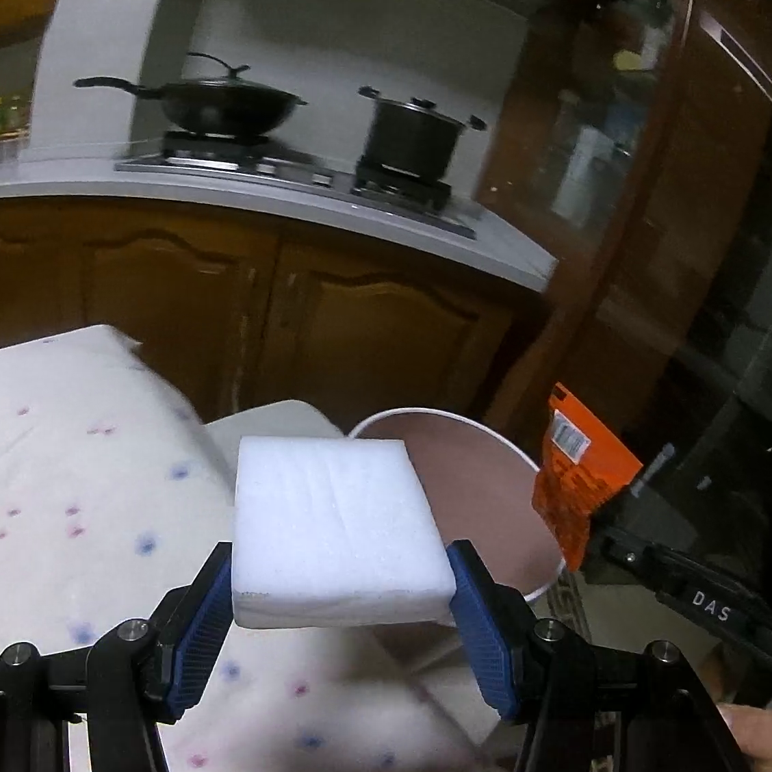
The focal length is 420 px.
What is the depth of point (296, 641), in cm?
22.5
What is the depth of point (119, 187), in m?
0.563
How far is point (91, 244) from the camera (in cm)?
63.9
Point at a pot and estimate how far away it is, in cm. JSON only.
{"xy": [412, 138], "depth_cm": 72.4}
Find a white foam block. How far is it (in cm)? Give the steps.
Pixel: (335, 540)
Endpoints: (233, 532), (438, 532)
Span in pixels = 438 - 233 = 205 px
Physical span: about 5.6 cm
Distance = focal length * physical span / span in pixels = 420 * 5.6 / 205 = 11.5 cm
